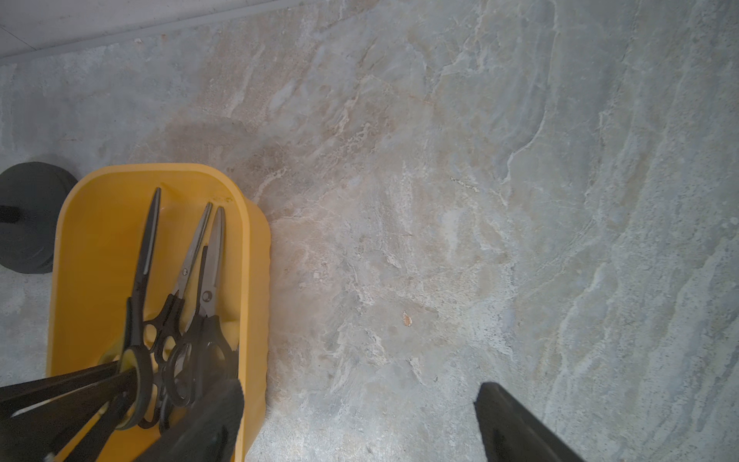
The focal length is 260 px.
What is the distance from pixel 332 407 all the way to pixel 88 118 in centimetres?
40.0

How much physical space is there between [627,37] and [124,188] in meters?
0.463

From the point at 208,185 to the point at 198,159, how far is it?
0.220 feet

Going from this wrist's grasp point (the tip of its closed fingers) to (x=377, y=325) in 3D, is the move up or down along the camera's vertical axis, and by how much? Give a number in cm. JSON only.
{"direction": "down", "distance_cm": 2.1}

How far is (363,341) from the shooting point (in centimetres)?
24.6

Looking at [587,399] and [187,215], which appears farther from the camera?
[187,215]

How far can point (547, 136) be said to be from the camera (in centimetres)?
23.6

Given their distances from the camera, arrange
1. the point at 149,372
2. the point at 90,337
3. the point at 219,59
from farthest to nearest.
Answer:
the point at 219,59 > the point at 90,337 > the point at 149,372

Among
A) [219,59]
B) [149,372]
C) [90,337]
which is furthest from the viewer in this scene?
[219,59]

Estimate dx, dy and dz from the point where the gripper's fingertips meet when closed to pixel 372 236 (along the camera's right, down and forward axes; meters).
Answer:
(0.013, -0.058, 0.155)

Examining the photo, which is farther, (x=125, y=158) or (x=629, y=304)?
(x=125, y=158)

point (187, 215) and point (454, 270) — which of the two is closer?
point (454, 270)

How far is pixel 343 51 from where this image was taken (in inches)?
10.39

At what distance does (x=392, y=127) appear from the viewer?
25.3cm

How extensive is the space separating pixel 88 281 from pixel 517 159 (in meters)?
0.399

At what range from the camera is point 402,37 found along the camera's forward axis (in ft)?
0.844

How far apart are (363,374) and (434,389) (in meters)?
0.065

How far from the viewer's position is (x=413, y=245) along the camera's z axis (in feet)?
0.803

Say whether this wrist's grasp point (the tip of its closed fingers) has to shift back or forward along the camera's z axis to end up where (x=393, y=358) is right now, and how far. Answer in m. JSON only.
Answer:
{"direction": "forward", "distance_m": 0.146}

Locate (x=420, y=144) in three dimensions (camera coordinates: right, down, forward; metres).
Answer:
(0.060, -0.090, 0.249)

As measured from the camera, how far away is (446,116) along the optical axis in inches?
9.75

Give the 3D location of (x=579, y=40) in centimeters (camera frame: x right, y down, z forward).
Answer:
(20.2, -17.4, 23.7)

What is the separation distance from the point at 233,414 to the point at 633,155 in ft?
1.113

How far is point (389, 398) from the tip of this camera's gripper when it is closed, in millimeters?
169

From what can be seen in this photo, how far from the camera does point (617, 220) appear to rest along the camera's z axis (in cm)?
22.5

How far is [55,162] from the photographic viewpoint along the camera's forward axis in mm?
298

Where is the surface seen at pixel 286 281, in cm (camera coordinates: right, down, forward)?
(-7.2, 3.4, 25.8)
